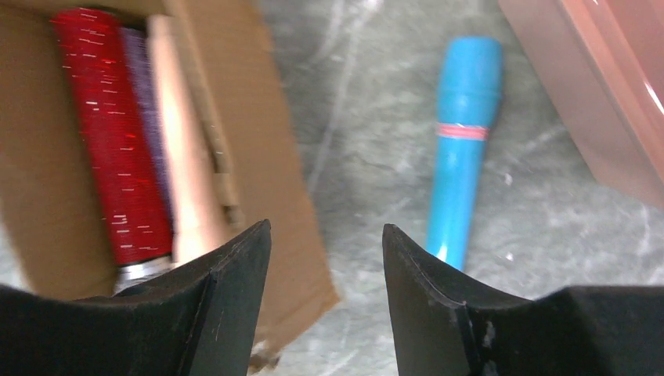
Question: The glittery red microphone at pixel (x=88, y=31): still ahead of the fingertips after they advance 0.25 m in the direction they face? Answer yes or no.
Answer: No

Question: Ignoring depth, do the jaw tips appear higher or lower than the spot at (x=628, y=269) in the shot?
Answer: Higher

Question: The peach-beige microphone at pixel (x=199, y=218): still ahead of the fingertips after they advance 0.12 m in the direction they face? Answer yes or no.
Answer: No

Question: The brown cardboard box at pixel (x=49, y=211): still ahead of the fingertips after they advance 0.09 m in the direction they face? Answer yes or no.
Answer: No

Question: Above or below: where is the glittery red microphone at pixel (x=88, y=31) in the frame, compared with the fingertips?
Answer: Above

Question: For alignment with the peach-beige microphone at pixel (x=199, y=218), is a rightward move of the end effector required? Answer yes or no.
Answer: No

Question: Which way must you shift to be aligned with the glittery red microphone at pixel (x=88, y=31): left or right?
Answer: Left

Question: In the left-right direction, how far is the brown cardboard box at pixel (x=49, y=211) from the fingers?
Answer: Left: 21.0 cm

